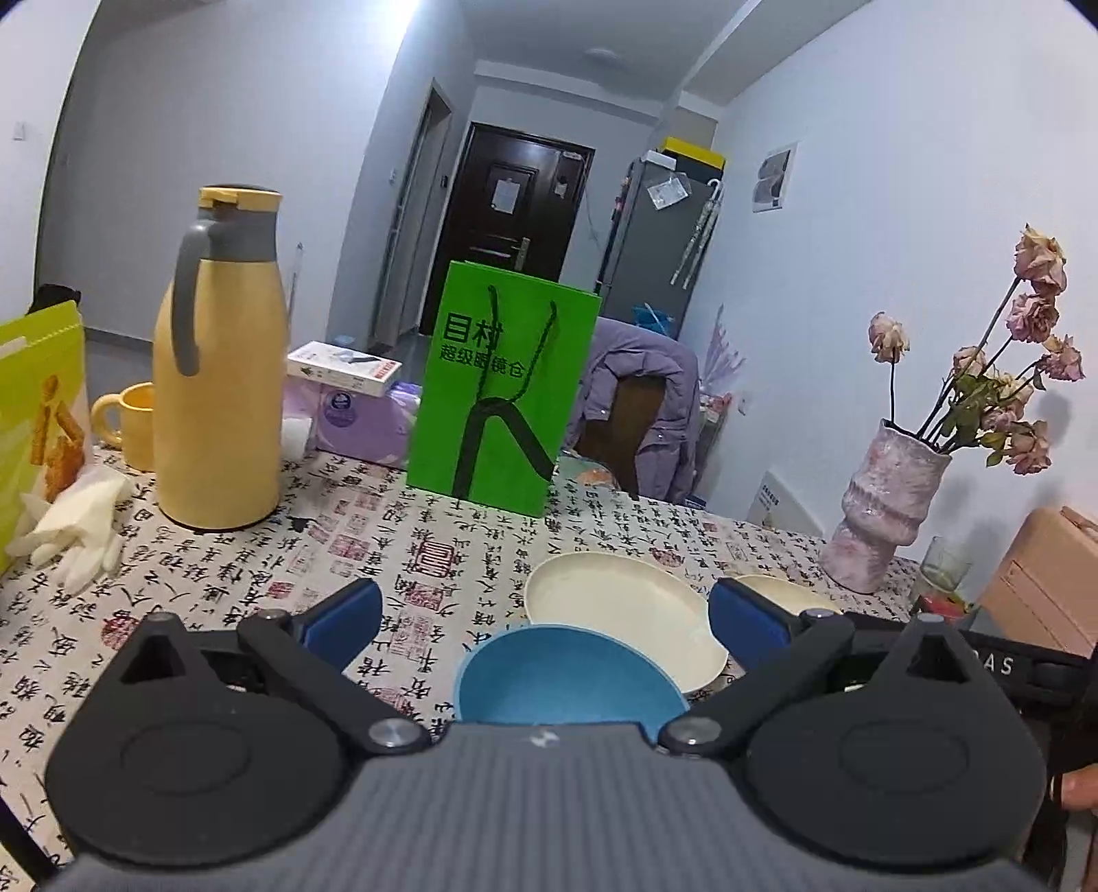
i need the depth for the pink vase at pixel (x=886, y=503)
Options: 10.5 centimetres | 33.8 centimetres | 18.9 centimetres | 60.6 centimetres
60.6 centimetres
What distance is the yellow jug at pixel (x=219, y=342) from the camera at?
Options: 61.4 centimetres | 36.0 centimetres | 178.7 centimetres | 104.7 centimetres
36.0 centimetres
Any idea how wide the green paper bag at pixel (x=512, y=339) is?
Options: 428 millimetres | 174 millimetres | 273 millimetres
174 millimetres
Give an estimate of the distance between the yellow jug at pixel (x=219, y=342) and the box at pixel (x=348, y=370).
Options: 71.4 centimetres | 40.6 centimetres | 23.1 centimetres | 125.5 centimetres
23.1 centimetres
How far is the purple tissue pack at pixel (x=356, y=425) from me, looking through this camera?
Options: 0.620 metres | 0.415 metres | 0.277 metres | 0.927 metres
0.620 metres
